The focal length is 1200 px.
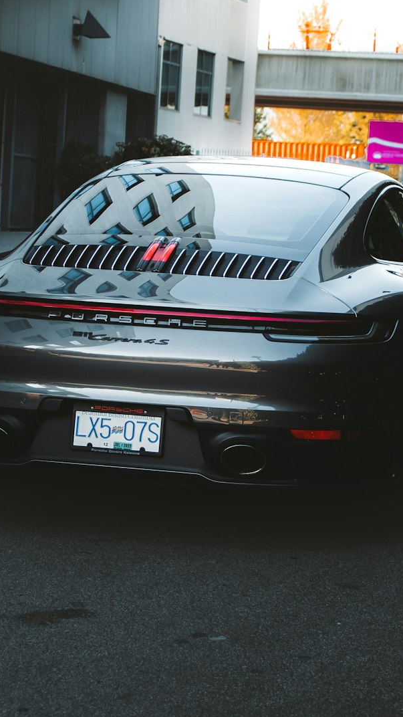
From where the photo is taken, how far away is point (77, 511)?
471 centimetres

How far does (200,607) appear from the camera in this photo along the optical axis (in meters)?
3.71

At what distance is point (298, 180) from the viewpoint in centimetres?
520

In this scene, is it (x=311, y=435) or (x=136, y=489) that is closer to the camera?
(x=311, y=435)

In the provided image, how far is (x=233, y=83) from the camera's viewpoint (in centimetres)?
3242

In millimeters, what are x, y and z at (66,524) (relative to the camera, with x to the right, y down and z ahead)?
(-509, 626, 4539)

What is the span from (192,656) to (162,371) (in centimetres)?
108

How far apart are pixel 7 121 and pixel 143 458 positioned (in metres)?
17.5

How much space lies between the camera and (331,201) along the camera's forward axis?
195 inches

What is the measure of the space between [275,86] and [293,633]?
112 ft

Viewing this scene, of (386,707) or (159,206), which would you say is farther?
(159,206)

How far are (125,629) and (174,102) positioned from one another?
25520mm

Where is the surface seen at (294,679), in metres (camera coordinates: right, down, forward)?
(0.25, 0.85, 3.19)

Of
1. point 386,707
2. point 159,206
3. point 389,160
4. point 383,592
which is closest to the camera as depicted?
point 386,707

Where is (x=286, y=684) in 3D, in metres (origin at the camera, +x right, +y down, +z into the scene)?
(0.22, 0.85, 3.15)

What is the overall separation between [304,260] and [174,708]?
1.97 meters

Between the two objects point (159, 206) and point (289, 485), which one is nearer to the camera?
point (289, 485)

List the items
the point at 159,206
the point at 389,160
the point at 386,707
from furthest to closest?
the point at 389,160 → the point at 159,206 → the point at 386,707

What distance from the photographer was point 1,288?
4386 mm

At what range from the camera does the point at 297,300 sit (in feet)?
13.6

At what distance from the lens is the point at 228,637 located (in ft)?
11.4

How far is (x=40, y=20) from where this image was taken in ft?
64.2

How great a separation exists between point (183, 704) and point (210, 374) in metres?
1.33
